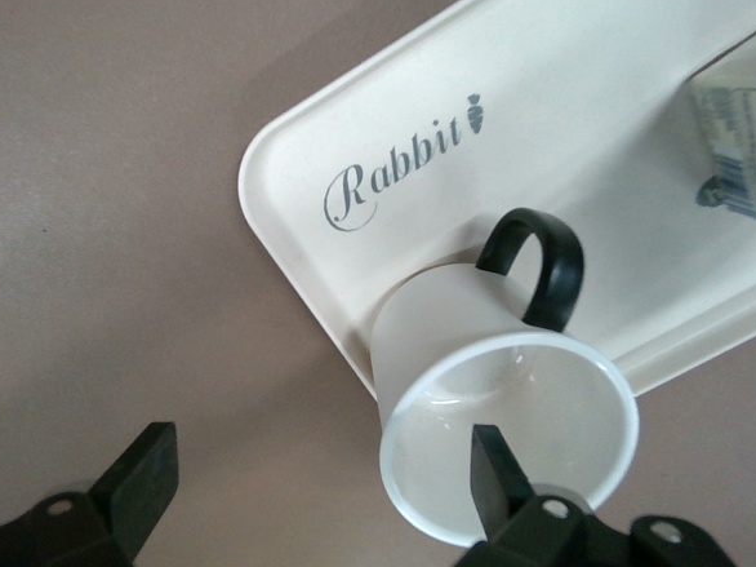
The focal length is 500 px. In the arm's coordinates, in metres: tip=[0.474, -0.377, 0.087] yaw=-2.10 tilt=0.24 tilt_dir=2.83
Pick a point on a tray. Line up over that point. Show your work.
Tray: at (609, 89)
Going straight down, the gripper lands at: (324, 335)
Error right in the image ≈ 0.132 m
Error up in the image ≈ 0.111 m
Image right, in the arm's axes = (cos(yaw), sin(yaw)) = (cos(-2.10), sin(-2.10)) = (-0.505, -0.863)
Image up, in the arm's axes = (-sin(yaw), cos(yaw)) = (0.863, -0.505)
Move = error right × image right + error up × image up = 0.132 × (-0.505, -0.863) + 0.111 × (0.863, -0.505) = (0.029, -0.170) m
Goal = tip + move = (0.474, -0.377) + (0.029, -0.170) = (0.503, -0.547) m
Distance to move = √(0.029² + (-0.170)²) = 0.172 m
Lined up to begin with (within 0.02 m)? 0.172 ≥ 0.02, so no
